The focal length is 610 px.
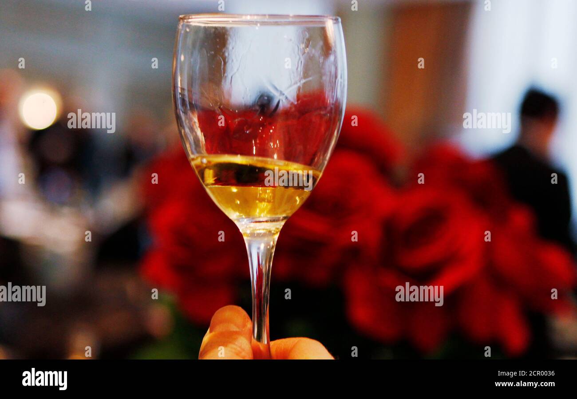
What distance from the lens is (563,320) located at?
1.18 meters

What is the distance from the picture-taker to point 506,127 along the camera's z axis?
259 cm

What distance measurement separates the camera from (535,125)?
5.57 ft

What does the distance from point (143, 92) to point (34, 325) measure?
197 inches

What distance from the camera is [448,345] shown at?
1.50 ft

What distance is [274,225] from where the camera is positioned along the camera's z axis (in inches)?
13.3

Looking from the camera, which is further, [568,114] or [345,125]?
[568,114]

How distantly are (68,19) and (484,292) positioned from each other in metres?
5.30

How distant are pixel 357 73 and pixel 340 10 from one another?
535 millimetres

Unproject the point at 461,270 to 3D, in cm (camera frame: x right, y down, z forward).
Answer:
(12, 5, 42)

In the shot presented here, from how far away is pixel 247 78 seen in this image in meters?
0.30

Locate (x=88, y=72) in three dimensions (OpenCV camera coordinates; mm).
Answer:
(-1832, -1165, 5570)

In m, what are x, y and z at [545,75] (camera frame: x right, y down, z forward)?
(1.32, -0.64, 3.12)

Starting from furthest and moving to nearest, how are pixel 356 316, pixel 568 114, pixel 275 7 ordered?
pixel 275 7
pixel 568 114
pixel 356 316

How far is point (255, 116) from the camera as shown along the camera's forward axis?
12.0 inches

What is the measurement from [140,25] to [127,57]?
1.05ft

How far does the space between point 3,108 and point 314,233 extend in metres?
2.21

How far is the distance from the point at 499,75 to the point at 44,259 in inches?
107

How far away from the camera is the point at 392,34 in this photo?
411cm

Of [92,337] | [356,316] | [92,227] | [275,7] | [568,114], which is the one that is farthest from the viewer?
[275,7]

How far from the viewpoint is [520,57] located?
3.28 metres

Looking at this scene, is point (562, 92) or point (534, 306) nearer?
point (534, 306)

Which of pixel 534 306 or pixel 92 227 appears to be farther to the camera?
pixel 92 227
